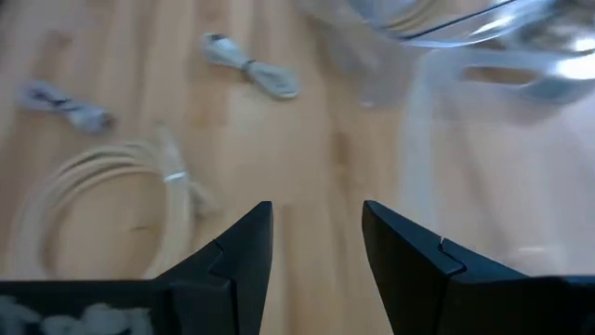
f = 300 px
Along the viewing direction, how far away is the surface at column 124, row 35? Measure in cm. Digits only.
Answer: 33.5
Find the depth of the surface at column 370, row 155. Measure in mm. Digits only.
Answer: 270
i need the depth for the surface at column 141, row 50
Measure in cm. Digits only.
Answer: 32.6
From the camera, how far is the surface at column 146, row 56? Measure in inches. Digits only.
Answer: 12.7
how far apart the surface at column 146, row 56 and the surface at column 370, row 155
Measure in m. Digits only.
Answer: 0.257
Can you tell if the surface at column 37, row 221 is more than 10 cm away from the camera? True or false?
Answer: true
